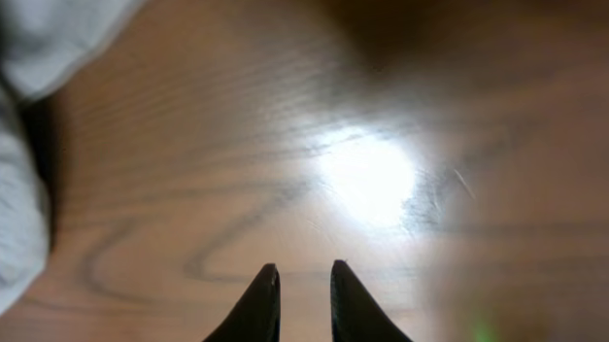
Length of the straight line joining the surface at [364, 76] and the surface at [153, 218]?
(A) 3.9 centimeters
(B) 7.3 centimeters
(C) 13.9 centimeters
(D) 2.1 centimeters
C

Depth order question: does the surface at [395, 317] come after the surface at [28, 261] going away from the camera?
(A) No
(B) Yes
A

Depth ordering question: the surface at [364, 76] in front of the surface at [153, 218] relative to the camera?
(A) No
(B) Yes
B

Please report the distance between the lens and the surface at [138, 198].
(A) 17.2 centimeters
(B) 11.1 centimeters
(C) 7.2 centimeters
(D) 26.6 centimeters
A

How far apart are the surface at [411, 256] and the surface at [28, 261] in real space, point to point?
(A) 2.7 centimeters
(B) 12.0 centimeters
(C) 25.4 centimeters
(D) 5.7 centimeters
C

